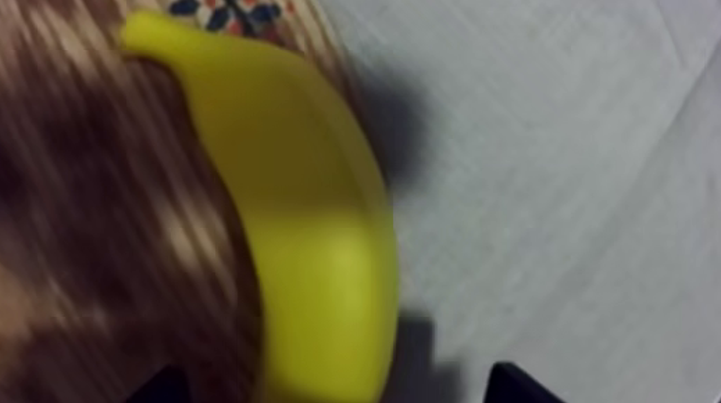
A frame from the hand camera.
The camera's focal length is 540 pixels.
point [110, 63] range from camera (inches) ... 5
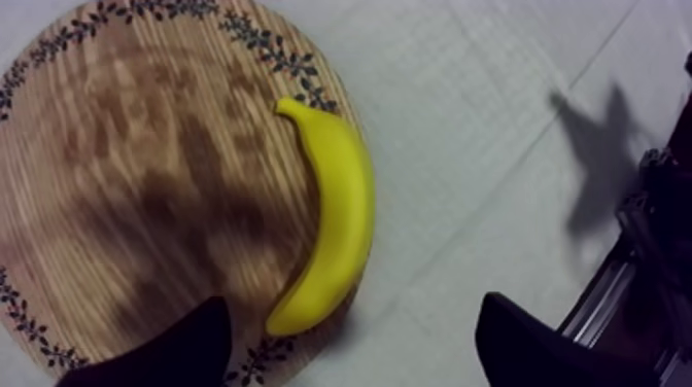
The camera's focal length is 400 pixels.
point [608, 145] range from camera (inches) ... 11
